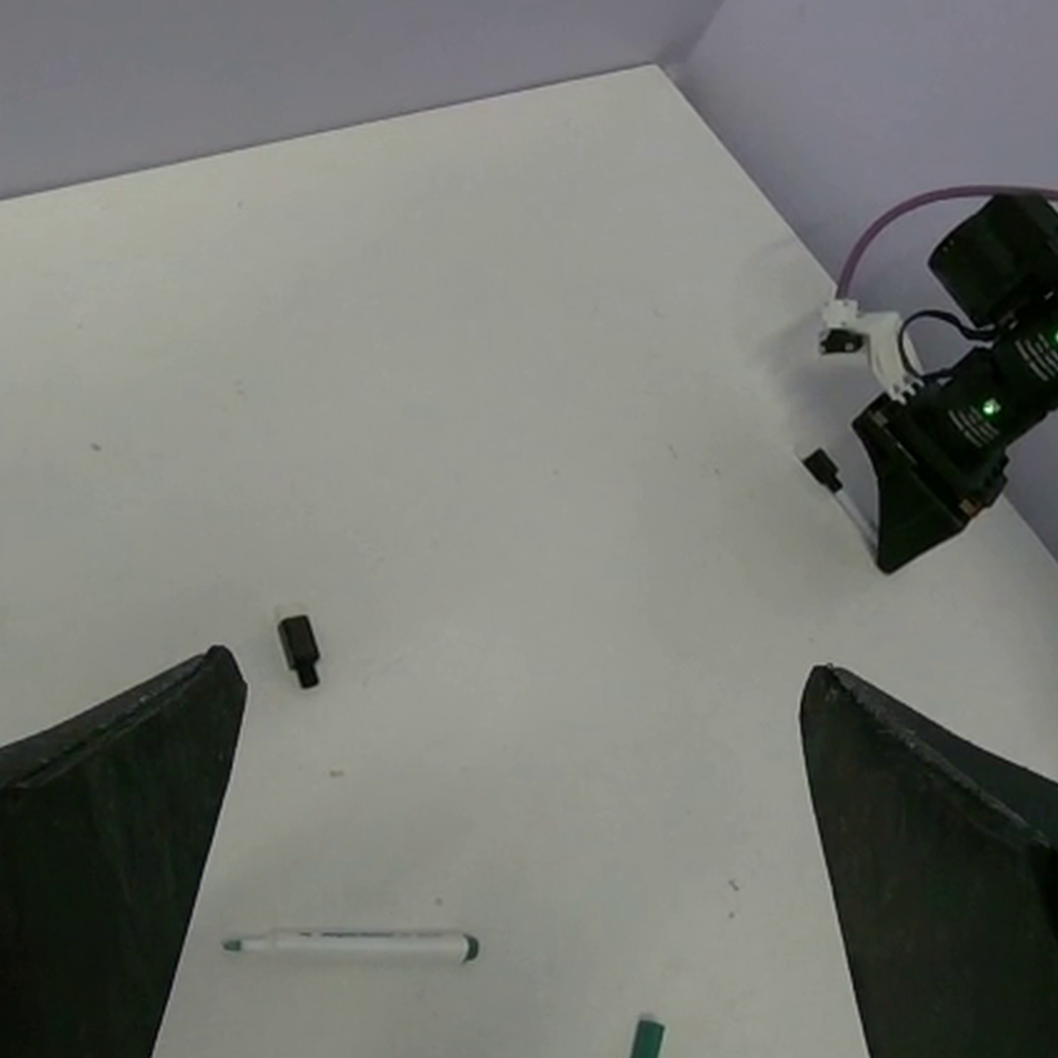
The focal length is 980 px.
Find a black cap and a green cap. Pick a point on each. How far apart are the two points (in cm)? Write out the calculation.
Black cap: pixel (296, 646), depth ≈ 46.5 cm
Green cap: pixel (641, 1051), depth ≈ 46.7 cm
Difference in the image plane ≈ 25.5 cm
Depth difference = 46.7 − 46.5 = 0.2 cm
Distance = √(difference in the image plane² + depth difference²) = √(25.5² + 0.2²) = 25.5 cm
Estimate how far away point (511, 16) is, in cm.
66.0
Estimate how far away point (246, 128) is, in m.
0.58
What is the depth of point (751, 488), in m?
0.68
